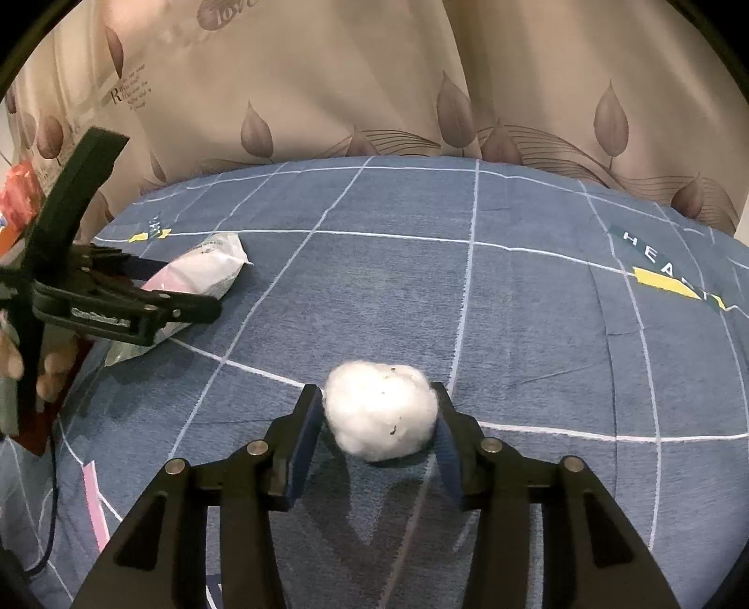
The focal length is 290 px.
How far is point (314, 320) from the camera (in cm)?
16.2
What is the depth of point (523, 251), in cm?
17.4
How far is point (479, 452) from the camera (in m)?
0.071
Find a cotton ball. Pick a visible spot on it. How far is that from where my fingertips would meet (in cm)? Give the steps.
Where the fingertips would meet: at (375, 396), depth ≈ 12.9 cm
Cotton ball: at (380, 409), depth ≈ 8.9 cm
Ahead = object depth - fingertip depth = 8.9 - 12.9 = -4.0 cm
Right of the fingertips ≈ 0.2 cm
Down from the fingertips ≈ -0.7 cm
Straight-line distance = √(ahead² + right² + down²) = √((-4.0)² + 0.2² + (-0.7)²) = 4.1 cm
